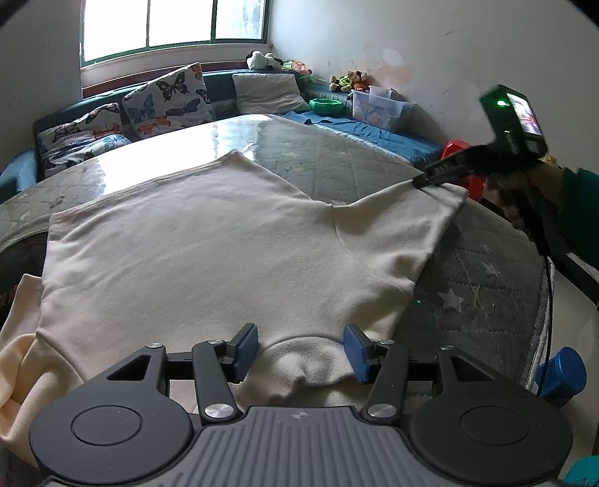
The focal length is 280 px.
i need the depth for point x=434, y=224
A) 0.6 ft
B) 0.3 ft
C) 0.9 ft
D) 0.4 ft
C
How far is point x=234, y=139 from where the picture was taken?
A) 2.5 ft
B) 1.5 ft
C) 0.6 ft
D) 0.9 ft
B
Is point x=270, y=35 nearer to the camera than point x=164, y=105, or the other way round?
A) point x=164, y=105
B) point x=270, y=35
A
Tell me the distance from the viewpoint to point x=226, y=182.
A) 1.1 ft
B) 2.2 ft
A
